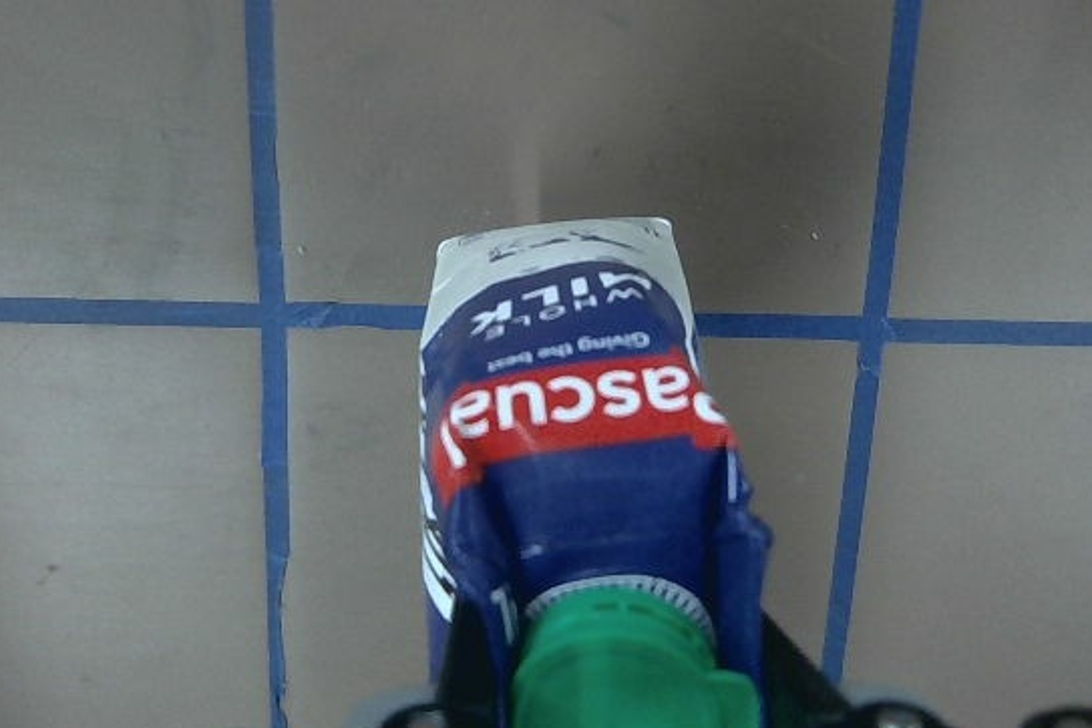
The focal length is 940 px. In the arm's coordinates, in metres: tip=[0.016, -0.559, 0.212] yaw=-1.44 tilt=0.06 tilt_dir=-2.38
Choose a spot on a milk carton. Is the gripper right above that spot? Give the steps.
Milk carton: at (568, 409)
Going straight down, the gripper lands at: (607, 642)
Error right in the image: about -0.007 m
Error up in the image: about 0.045 m
Image right, in the arm's axes = (cos(yaw), sin(yaw)) = (cos(-1.44), sin(-1.44)) = (0.130, -0.991)
Image up, in the arm's axes = (-sin(yaw), cos(yaw)) = (0.991, 0.130)
Move = error right * image right + error up * image up = -0.007 * (0.130, -0.991) + 0.045 * (0.991, 0.130) = (0.044, 0.013) m
New position = tip + move = (0.016, -0.559) + (0.044, 0.013) = (0.060, -0.546) m
Length of the move = sqrt(0.044^2 + 0.013^2) = 0.046 m
Lined up (within 0.02 m)? 0.046 >= 0.02, so no
